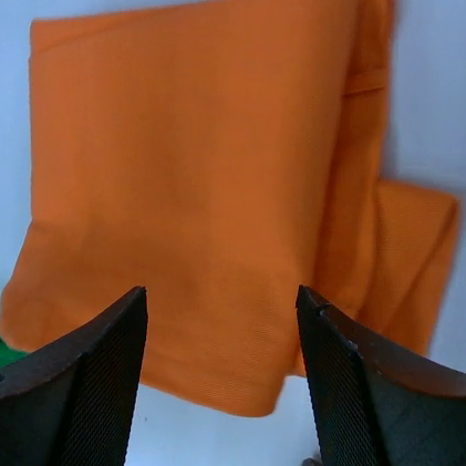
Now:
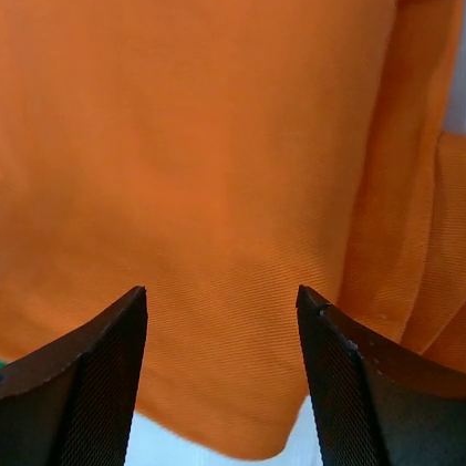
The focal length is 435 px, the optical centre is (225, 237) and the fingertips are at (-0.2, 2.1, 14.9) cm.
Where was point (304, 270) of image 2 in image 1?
[285, 274]
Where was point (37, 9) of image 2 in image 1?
[93, 95]
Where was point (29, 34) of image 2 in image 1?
[85, 113]
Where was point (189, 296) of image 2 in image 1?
[202, 300]
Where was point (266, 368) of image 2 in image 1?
[258, 344]
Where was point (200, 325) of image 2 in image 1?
[208, 320]
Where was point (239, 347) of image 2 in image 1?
[238, 332]
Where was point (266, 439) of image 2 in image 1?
[259, 397]
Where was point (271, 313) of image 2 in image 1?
[263, 305]
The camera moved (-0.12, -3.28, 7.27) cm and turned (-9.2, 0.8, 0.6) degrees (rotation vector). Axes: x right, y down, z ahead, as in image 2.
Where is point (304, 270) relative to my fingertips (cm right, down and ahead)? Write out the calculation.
Same point in image 1: (285, 274)
Lens distortion: small
Corrected for the turn = (285, 274) rotated by (9.2, -0.8, -0.6) degrees = (279, 203)
Shift in y = 203 - 270 = -67 px
Pixels from centre = 203 - 237 = -34 px
Depth = (focal length × move down - pixels from centre × move ahead) / shift = (435 × (-3.28) - (-34) × 7.27) / (-67) = (-1426.8 - (-247.18)) / (-67) = -1179.62 / (-67) = 17.6 cm
Right of the camera = (x - centre x) × depth / focal length = (304 - 225) × 17.6 / 435 = 3.2 cm
Down from the camera = (y - centre y) × depth / focal length = (270 - 237) × 17.6 / 435 = 1.3 cm
Offset = (right, down, depth) - fingertips = (3.2, 1.3, 17.6) - (-0.2, 2.1, 14.9) = (3.4, -0.8, 2.7) cm
Between the fingers? no
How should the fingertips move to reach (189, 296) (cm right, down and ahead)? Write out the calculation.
Same point in image 1: (202, 300)
Lens distortion: small
Corrected for the turn = (202, 300) rotated by (9.2, -0.8, -0.6) degrees = (196, 230)
Shift in y = 230 - 296 = -66 px
Pixels from centre = 230 - 237 = -7 px
Depth = (focal length × move down - pixels from centre × move ahead) / shift = (435 × (-3.28) - (-7) × 7.27) / (-66) = (-1426.8 - (-50.89)) / (-66) = -1375.91 / (-66) = 20.8 cm
Right of the camera = (x - centre x) × depth / focal length = (189 - 225) × 20.8 / 435 = -1.7 cm
Down from the camera = (y - centre y) × depth / focal length = (296 - 237) × 20.8 / 435 = 2.8 cm
Offset = (right, down, depth) - fingertips = (-1.7, 2.8, 20.8) - (-0.2, 2.1, 14.9) = (-1.5, 0.7, 5.9) cm
Between the fingers? no
